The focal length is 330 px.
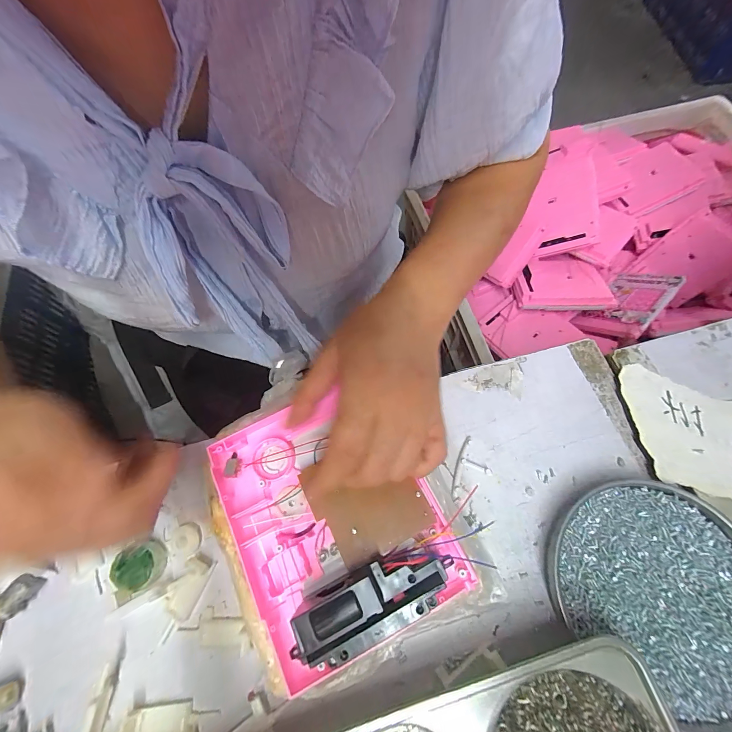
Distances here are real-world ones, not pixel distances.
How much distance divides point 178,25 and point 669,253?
2.773 feet

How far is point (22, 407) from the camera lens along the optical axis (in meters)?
0.161

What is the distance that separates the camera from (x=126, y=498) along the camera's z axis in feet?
0.481

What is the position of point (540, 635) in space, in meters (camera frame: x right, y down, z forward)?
(0.121, 0.186, 0.225)

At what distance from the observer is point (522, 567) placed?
243 millimetres

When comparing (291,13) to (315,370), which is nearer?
(291,13)

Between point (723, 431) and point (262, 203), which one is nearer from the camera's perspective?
point (262, 203)

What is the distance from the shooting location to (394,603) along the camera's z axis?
19.9 centimetres

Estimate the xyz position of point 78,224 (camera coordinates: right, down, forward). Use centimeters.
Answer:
(-15.8, -7.8, 18.0)

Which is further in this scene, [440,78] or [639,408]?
[639,408]

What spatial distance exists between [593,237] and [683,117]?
0.608 m

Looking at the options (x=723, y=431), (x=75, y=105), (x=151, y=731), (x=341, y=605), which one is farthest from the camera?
(x=723, y=431)

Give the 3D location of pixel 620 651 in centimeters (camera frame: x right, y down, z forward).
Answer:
(14.8, 16.6, 19.0)

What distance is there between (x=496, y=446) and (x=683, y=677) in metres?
0.170

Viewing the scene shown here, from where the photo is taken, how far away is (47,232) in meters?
0.174

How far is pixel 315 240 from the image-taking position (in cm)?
23.3

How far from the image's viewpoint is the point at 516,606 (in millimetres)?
235

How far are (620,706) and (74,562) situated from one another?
1.251ft

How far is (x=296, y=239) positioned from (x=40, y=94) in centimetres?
12.9

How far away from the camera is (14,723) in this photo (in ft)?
0.722

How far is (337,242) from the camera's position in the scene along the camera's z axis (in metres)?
0.241

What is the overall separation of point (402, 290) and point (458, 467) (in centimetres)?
15.1

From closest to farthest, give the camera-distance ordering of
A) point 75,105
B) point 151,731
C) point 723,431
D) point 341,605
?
point 75,105 → point 341,605 → point 151,731 → point 723,431
